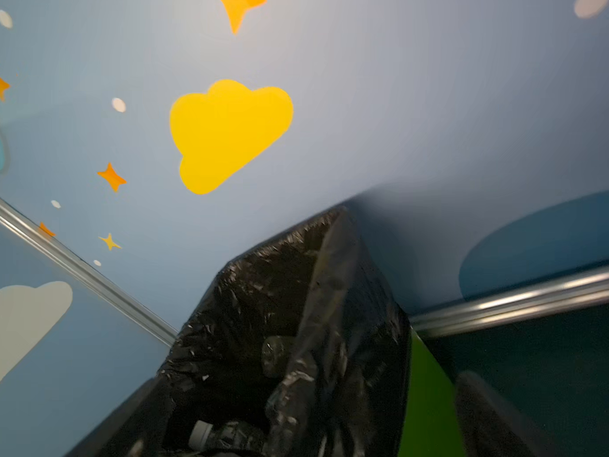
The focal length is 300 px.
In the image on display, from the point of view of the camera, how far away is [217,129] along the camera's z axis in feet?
1.443

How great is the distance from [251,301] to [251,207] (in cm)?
15.8

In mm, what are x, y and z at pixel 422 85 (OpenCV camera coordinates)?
(140, -159, 348)

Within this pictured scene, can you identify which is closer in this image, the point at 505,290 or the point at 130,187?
the point at 505,290

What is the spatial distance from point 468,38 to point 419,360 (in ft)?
1.235

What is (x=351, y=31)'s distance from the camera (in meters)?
0.331

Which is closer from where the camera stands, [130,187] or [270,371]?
[270,371]

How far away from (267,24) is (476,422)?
392 millimetres

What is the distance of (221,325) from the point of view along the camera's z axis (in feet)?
1.583

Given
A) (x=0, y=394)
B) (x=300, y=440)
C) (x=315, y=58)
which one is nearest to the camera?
(x=300, y=440)

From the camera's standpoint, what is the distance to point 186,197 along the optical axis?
53.7 cm

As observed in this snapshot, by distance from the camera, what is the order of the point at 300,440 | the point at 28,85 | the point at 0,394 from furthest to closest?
1. the point at 0,394
2. the point at 28,85
3. the point at 300,440

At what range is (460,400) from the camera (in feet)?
0.280

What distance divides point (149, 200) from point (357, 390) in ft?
1.629

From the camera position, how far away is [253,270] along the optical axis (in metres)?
0.507

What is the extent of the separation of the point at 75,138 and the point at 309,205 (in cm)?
42.6

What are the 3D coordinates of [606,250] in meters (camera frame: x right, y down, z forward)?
(0.427, 0.030, 0.423)

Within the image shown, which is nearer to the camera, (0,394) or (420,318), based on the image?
(420,318)

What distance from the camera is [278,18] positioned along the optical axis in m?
0.338

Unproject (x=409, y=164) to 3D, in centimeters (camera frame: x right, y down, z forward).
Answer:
(14.5, -8.4, 41.0)

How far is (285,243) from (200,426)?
246 mm

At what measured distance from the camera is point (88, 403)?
27.50 inches

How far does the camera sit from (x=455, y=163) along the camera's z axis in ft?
1.300
